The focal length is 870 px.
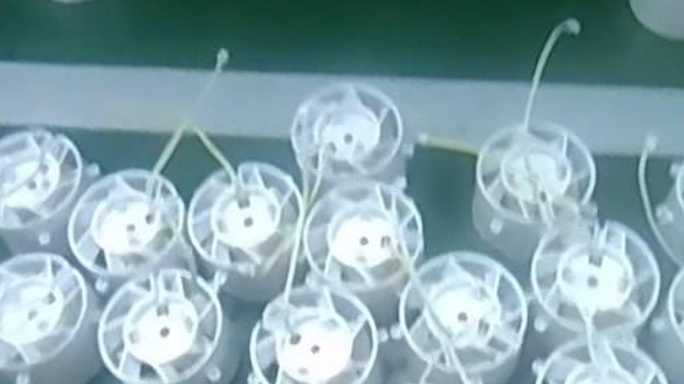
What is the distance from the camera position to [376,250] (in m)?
0.366

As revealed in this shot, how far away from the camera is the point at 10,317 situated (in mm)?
360

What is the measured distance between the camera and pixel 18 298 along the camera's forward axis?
1.195 ft

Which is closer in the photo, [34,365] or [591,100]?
[34,365]

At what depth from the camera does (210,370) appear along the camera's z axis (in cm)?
34.4

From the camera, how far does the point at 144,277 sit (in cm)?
35.8

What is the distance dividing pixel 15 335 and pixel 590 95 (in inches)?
11.44

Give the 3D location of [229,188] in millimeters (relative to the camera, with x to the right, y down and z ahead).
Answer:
(-49, -1, 378)

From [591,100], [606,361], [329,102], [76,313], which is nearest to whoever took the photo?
[606,361]

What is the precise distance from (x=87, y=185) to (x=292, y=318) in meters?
0.114

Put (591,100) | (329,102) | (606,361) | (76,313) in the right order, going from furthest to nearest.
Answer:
(591,100), (329,102), (76,313), (606,361)

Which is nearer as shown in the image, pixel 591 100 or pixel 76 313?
pixel 76 313

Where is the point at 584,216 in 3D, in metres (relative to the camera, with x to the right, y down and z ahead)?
(0.099, 0.010, 0.351)

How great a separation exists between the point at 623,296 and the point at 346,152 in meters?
0.132

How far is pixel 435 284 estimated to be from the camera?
346 millimetres

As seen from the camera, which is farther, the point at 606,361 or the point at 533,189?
the point at 533,189

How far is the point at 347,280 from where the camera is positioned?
360 mm

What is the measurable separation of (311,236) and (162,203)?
67 millimetres

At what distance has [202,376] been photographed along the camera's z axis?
0.343m

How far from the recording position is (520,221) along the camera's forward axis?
1.181 ft

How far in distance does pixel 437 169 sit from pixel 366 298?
2.87 inches

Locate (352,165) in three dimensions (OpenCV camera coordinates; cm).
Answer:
(0.5, -1.2, 37.8)

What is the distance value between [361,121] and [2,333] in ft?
0.573
